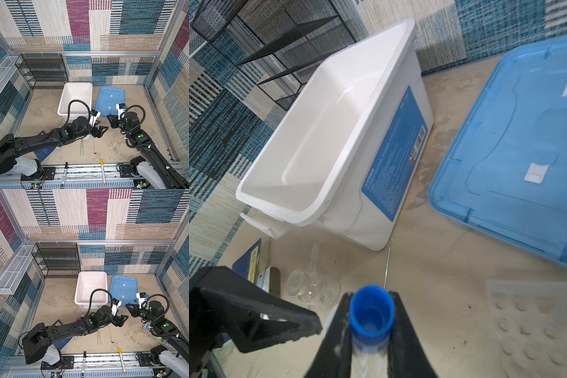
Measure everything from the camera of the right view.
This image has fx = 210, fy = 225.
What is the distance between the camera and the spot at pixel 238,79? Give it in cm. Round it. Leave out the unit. 70
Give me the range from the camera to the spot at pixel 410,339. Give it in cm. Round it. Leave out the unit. 7
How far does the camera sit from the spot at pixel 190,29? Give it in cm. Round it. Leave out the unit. 57
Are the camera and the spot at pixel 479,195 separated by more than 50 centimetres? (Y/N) N.
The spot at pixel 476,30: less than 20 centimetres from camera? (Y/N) N.
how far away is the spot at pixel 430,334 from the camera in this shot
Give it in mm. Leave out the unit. 261
